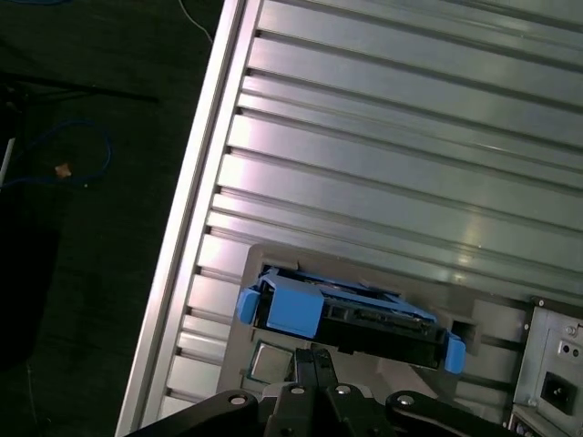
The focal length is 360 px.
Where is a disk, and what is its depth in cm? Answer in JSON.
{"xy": [364, 320], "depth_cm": 18.8}
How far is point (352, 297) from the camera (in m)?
0.225
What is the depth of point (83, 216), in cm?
116.9
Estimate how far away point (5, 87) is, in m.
1.072
